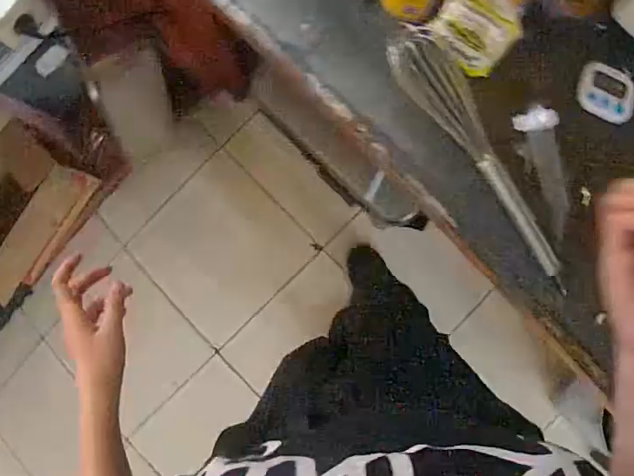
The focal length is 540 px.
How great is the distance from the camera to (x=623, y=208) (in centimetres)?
31.2

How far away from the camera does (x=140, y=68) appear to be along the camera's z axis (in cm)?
122.9

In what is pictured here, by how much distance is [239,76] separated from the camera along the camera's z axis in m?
1.30

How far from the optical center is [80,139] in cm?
118.4

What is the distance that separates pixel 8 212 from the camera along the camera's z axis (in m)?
1.17

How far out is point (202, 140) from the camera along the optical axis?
54.13 inches
